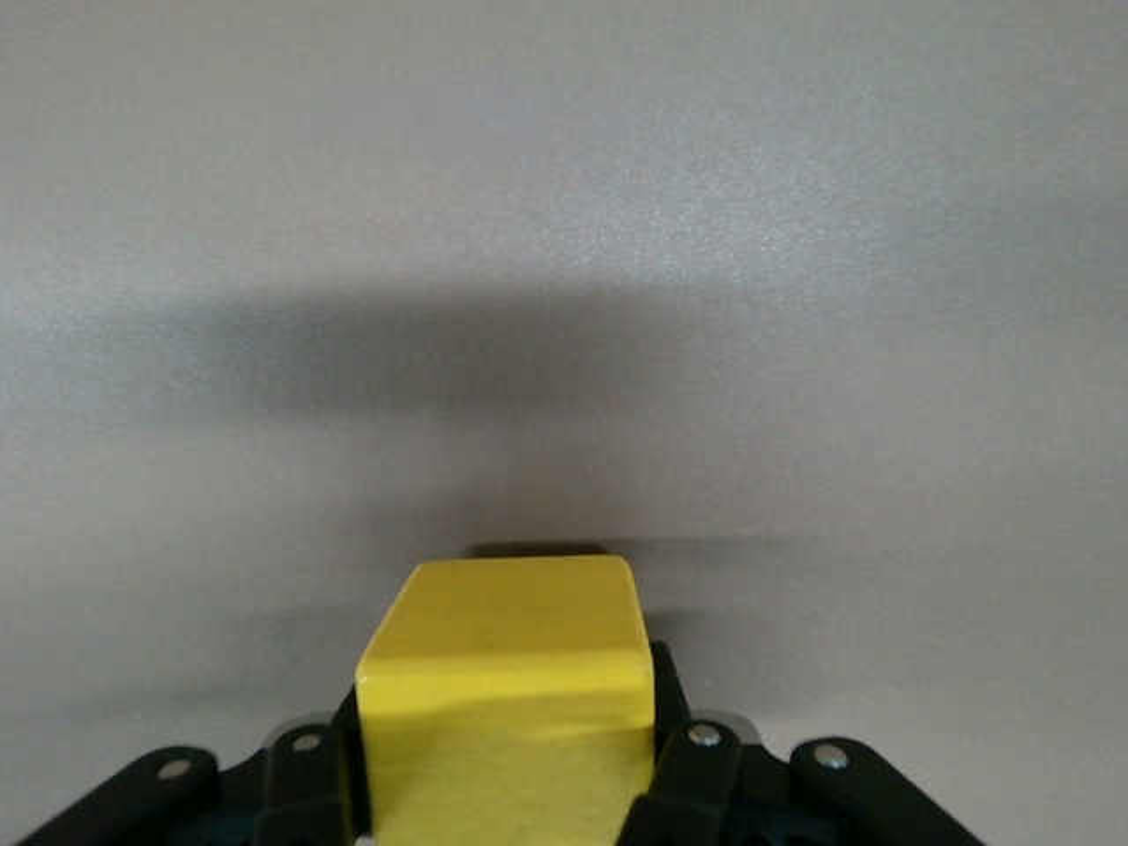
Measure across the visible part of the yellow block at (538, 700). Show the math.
Physical size ≈ 4.9 cm
Edge pixels: (358, 700), (653, 700)
Apparent size = 653 - 358 = 295 px
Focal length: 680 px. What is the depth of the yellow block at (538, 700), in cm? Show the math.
Depth = focal length × physical size / apparent size = 680 × 4.9 / 295 = 11.3 cm
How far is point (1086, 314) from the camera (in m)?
0.155
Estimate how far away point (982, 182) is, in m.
0.150
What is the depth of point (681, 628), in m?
0.172
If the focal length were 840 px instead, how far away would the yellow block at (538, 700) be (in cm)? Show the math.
Depth = focal length × physical size / apparent size = 840 × 4.9 / 295 = 14.0 cm
